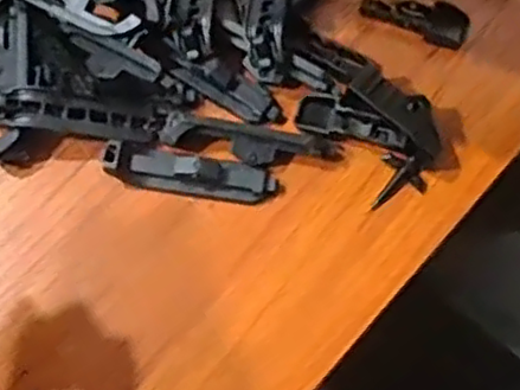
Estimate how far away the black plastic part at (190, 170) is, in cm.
33.0
